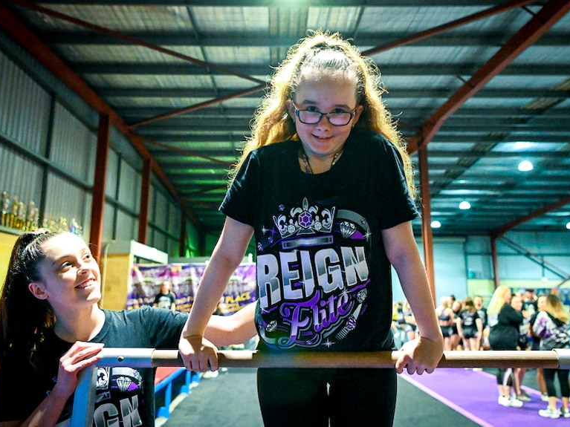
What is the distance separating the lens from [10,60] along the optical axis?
5.78 m

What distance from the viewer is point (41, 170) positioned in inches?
262

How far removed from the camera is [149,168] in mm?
10866

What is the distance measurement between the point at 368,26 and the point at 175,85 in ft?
11.7

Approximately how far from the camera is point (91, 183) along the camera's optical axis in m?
8.34

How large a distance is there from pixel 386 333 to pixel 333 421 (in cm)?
27

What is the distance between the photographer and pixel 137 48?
6666 mm

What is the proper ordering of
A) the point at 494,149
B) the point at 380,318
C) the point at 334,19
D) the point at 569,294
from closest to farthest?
the point at 380,318
the point at 334,19
the point at 494,149
the point at 569,294

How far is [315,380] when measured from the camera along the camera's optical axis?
1157 mm

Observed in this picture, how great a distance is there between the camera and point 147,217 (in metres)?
10.5

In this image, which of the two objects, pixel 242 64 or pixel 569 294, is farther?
pixel 569 294

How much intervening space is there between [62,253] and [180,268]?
280 inches

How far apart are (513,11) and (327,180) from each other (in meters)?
5.98

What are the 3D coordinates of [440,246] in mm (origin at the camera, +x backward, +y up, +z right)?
(-17973, -1369, 6362)

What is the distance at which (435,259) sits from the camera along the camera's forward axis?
17.9 meters

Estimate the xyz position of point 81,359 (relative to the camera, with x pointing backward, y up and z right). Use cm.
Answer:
(-123, -41, -57)

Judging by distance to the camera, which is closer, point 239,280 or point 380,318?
point 380,318

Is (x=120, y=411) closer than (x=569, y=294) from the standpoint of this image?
Yes

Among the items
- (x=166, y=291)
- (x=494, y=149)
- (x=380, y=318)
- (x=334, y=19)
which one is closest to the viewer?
(x=380, y=318)

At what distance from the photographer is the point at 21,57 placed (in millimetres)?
6019

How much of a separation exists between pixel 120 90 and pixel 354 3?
4587 mm

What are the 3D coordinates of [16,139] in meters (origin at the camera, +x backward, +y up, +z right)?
(-5.95, 1.00, -3.62)

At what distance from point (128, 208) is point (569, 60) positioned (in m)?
9.20
